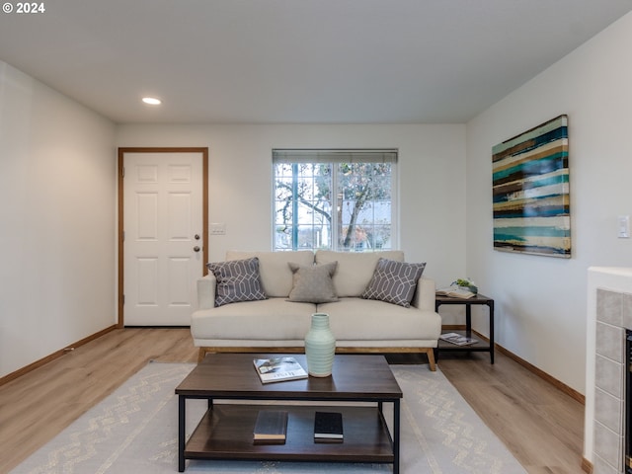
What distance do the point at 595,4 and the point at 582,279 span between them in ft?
5.15

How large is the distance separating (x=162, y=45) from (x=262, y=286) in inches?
78.9

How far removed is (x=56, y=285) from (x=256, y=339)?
5.99 feet

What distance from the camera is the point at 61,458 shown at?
67.1 inches

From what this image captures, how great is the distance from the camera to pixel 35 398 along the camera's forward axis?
7.68ft

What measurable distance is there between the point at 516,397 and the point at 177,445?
208 cm

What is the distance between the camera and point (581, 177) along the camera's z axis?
2.37 metres

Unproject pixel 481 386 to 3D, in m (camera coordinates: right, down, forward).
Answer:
(1.15, 1.04, 2.56)

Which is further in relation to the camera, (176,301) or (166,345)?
(176,301)

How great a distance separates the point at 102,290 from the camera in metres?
3.83

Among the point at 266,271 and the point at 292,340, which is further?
the point at 266,271

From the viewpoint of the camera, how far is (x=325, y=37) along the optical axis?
2227 millimetres

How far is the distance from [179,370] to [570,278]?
286cm

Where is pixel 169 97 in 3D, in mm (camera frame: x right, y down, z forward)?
(-1291, -1230, 3236)

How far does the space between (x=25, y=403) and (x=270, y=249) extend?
7.86 ft

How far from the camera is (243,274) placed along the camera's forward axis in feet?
10.4

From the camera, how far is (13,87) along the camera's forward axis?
8.75 ft

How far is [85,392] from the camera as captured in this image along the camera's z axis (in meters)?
2.43

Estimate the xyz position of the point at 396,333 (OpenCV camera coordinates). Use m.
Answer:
(0.61, 0.73, 2.80)

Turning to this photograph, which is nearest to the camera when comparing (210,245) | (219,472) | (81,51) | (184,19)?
(219,472)

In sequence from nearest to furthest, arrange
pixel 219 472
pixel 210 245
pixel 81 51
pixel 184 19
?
pixel 219 472, pixel 184 19, pixel 81 51, pixel 210 245

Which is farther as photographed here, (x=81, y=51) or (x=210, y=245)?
(x=210, y=245)

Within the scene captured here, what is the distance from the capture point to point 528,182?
2.83 m
